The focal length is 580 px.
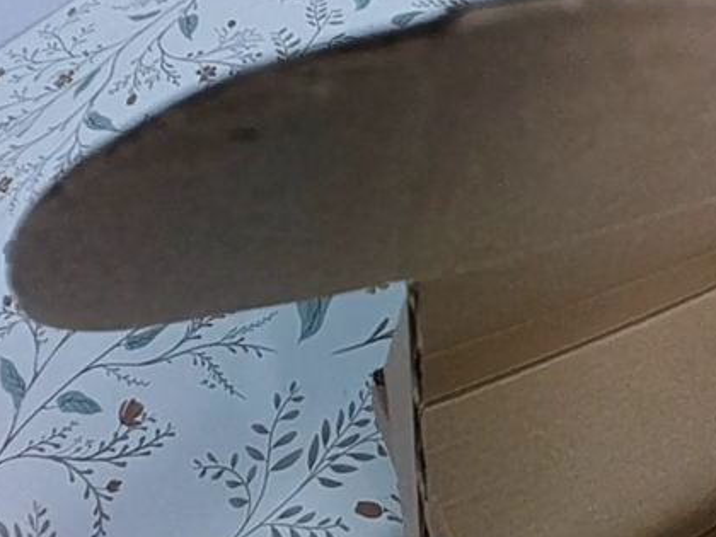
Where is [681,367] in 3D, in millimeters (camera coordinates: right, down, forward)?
(123, 38, 197)

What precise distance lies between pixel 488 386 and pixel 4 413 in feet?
0.681

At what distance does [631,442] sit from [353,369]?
0.109m

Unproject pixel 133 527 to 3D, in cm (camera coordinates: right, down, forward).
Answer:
(-8.7, 9.7, 19.5)

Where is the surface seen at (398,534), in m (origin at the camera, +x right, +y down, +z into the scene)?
(0.012, 0.093, 0.189)

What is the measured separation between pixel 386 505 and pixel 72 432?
0.432 ft

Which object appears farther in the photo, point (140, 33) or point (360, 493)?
point (140, 33)

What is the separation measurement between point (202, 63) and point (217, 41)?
0.022m

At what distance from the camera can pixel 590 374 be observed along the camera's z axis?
0.200m

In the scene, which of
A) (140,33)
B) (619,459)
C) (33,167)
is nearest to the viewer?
(619,459)

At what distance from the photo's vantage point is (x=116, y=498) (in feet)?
0.660

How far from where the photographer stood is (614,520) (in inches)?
6.99

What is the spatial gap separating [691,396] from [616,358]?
0.034 m

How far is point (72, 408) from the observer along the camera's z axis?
222 mm

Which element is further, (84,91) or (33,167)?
(84,91)

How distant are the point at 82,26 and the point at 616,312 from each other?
15.72 inches

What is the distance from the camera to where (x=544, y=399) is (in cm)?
19.8

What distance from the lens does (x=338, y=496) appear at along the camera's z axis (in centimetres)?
19.7

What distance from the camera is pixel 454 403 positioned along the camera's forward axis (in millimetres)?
201

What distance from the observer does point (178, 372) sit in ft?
0.748

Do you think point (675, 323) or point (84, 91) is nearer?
point (675, 323)

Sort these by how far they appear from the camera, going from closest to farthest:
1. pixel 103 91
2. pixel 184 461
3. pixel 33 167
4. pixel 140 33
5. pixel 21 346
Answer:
pixel 184 461
pixel 21 346
pixel 33 167
pixel 103 91
pixel 140 33

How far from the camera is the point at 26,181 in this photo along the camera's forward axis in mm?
294
